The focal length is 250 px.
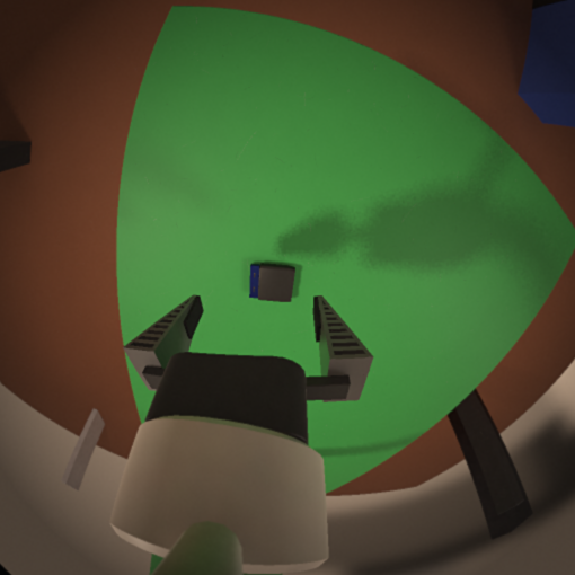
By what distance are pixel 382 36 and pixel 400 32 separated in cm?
9.3

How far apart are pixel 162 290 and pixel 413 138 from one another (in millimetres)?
281

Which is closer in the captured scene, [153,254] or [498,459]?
[153,254]

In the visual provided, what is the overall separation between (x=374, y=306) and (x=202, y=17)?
322 millimetres

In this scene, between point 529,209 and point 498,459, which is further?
point 498,459

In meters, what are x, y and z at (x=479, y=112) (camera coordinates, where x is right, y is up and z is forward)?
(0.857, 0.779, 0.701)

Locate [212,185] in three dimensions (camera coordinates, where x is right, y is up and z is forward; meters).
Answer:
(-0.063, 0.084, 0.193)

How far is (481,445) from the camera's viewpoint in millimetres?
851

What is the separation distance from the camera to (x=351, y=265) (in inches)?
9.11

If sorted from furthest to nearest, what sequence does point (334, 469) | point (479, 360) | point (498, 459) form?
point (498, 459)
point (334, 469)
point (479, 360)

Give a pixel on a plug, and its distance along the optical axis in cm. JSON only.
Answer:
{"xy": [272, 282], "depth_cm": 23.1}

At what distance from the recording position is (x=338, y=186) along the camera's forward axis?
193 mm

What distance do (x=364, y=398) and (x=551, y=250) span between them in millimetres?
360

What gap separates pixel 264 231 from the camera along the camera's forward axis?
215 millimetres

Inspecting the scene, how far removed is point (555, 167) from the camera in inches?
29.56

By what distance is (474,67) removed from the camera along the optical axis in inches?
23.02

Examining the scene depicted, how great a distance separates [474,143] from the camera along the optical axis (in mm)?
163

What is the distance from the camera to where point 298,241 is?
0.22 metres
